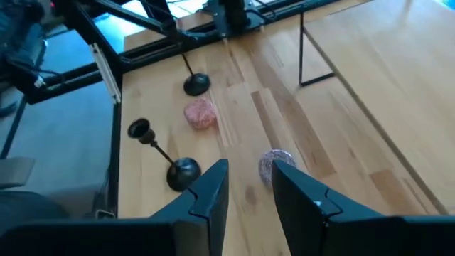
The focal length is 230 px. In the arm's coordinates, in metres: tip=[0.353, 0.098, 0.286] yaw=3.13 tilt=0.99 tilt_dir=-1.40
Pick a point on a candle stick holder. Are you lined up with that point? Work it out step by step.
Candle stick holder: at (183, 171)
Spot straight below the gripper: (289, 249)
Error right in the image ≈ -0.174 m
Error up in the image ≈ 0.130 m
Image right, in the arm's axes = (cos(yaw), sin(yaw)) = (cos(3.13), sin(3.13)) = (-1.000, 0.012)
Image up, in the arm's axes = (-sin(yaw), cos(yaw)) = (-0.012, -1.000)
Move = error right × image right + error up × image up = -0.174 × (-1.000, 0.012) + 0.130 × (-0.012, -1.000) = (0.172, -0.132) m
Goal = tip + move = (0.353, 0.098) + (0.172, -0.132) = (0.525, -0.034) m
Length of the move = √(0.172² + (-0.132)²) = 0.217 m
Lined up (within 0.02 m)? 0.217 ≥ 0.02, so no
